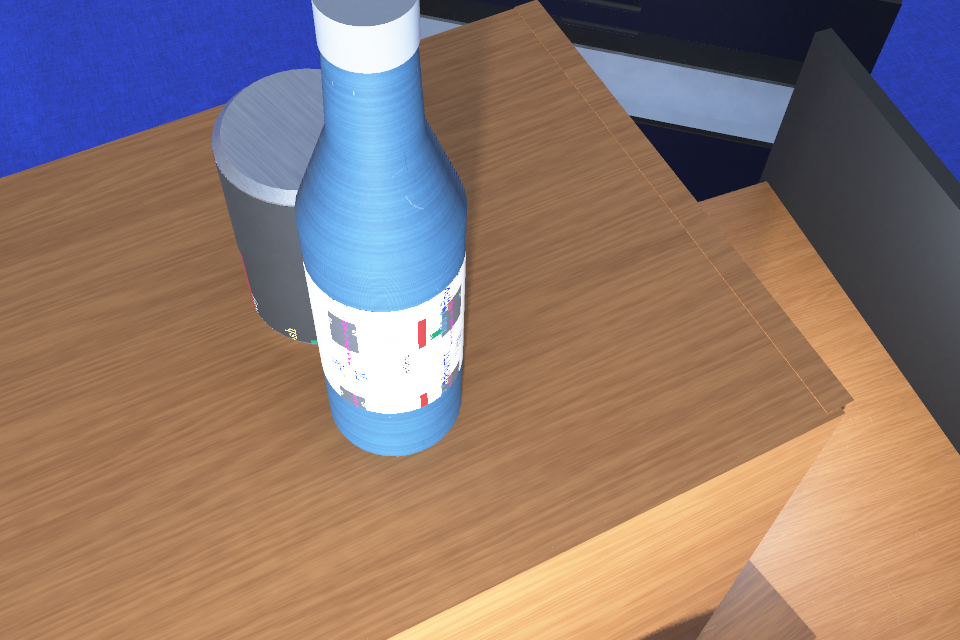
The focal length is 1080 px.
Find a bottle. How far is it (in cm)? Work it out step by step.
Location: (382, 235)
Opposite edges: (297, 228), (465, 228)
Size in pixels = 465 - 297 = 168 px
Physical size: about 5.7 cm
Distance = focal length * physical size / size in pixels = 1080 * 5.7 / 168 = 36.6 cm
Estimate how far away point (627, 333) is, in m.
0.513
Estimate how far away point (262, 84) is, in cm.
44.3
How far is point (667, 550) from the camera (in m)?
0.535
